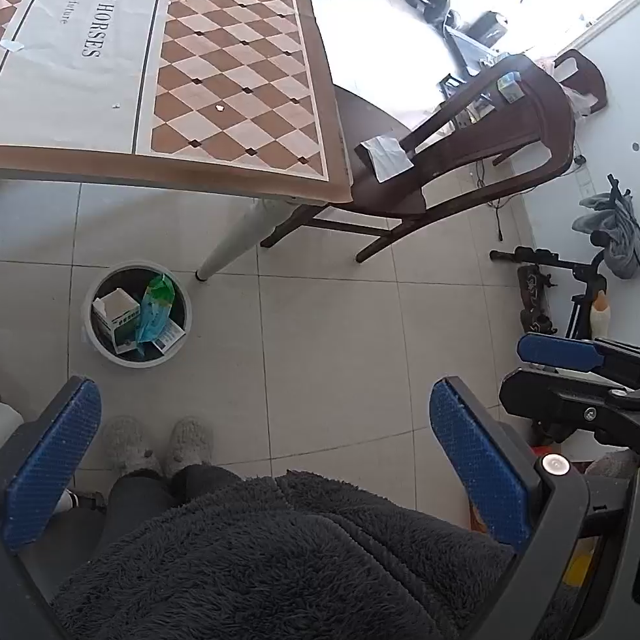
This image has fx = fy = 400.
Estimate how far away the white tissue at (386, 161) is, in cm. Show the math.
Physical size ≈ 13.3 cm
Edge pixels: (371, 137), (396, 175)
Size in the image = √((396 − 371)² + (175 − 137)²) = 45 px
Distance = focal length × physical size ÷ size in the image = 400 × 13.3 ÷ 45 = 118.2 cm
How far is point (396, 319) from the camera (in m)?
1.438
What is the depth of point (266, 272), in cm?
129.3
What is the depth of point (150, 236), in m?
1.183
